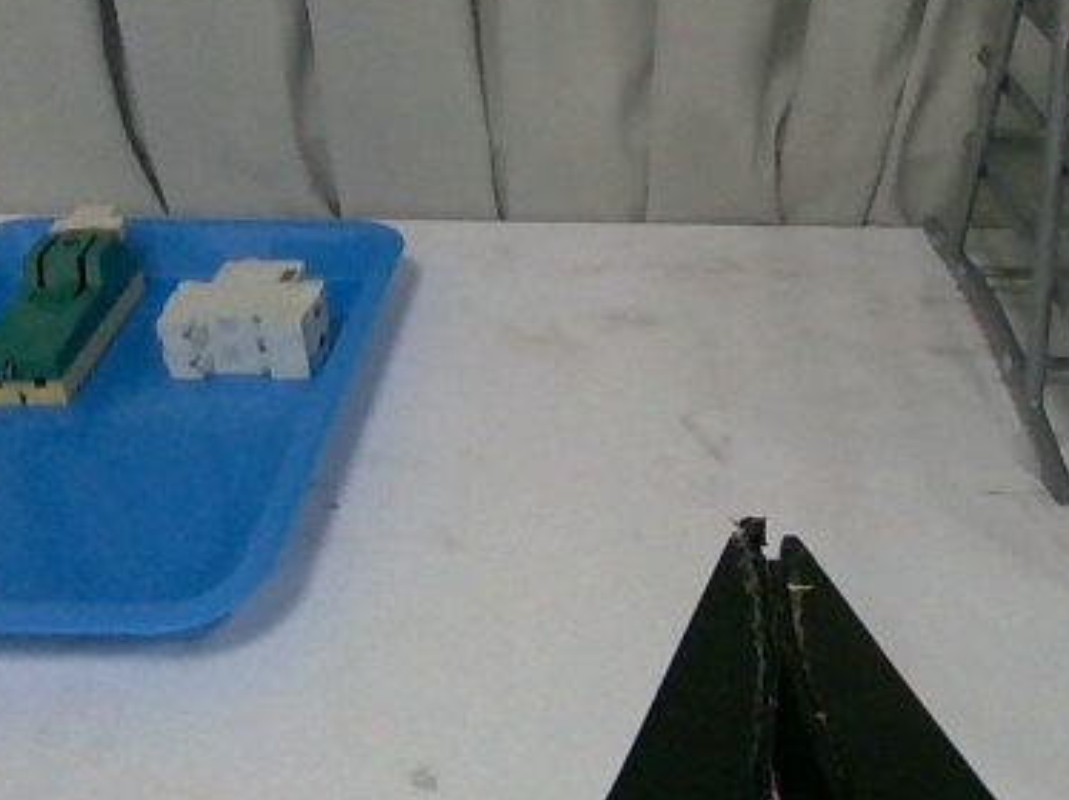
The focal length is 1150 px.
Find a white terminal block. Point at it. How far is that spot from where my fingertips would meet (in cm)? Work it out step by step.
Where the fingertips would meet: pixel (744, 534), depth: about 10.2 cm
White terminal block: pixel (255, 321), depth: about 57.2 cm
Forward = object depth - fingertip depth = 57.2 - 10.2 = 47.0 cm
Right of the fingertips: about -20.4 cm
Down from the fingertips: about -0.7 cm
Distance = sqrt(forward^2 + right^2 + down^2) = sqrt(47.0^2 + (-20.4)^2 + (-0.7)^2) = 51.2 cm
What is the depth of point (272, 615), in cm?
45.1
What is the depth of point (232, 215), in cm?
73.9
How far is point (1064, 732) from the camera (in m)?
0.406
